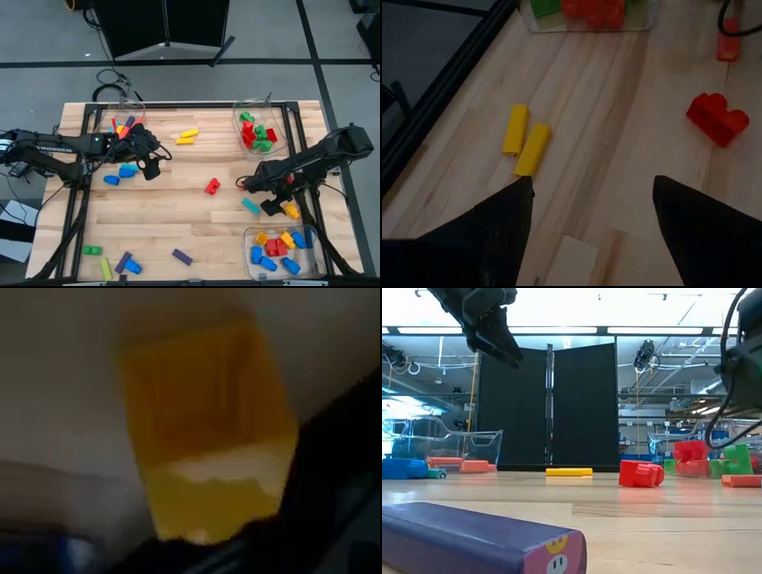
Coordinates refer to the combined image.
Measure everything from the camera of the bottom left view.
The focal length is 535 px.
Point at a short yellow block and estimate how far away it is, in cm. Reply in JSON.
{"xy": [209, 419], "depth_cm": 10.6}
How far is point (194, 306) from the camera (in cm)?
10.9
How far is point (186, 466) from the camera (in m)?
0.10
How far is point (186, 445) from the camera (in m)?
0.10
